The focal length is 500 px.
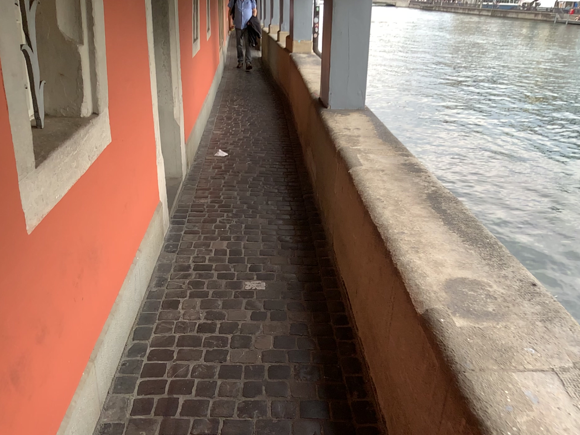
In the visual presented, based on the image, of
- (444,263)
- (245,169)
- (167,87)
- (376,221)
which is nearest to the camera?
(444,263)

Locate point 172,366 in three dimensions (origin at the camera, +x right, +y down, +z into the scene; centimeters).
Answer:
(-48, 61, 203)

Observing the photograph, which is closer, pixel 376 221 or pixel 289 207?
pixel 376 221

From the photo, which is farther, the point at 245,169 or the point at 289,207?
the point at 245,169

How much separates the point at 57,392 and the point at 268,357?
910 mm

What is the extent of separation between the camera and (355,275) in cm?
225

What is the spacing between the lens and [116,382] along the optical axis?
192 cm

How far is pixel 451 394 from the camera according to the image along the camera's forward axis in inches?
45.9

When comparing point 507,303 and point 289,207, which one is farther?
point 289,207

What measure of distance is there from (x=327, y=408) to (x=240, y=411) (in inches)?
12.6

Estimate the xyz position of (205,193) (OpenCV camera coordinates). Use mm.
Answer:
(-666, -192, 3926)

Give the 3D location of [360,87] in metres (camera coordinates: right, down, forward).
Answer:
(0.54, -0.99, 3.81)

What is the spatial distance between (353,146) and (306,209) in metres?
0.85

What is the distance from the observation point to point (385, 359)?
5.67ft

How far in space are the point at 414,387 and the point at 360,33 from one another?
2.91 m

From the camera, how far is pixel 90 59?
1.78 m

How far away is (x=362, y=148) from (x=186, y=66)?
2.03 metres

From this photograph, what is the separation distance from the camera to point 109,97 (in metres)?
1.92

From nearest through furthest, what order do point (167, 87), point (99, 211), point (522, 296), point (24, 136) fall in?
point (24, 136) → point (522, 296) → point (99, 211) → point (167, 87)

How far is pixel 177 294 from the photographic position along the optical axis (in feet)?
8.31

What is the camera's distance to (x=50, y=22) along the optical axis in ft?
5.52

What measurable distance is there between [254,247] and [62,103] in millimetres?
1549

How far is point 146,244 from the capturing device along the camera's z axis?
8.43 feet
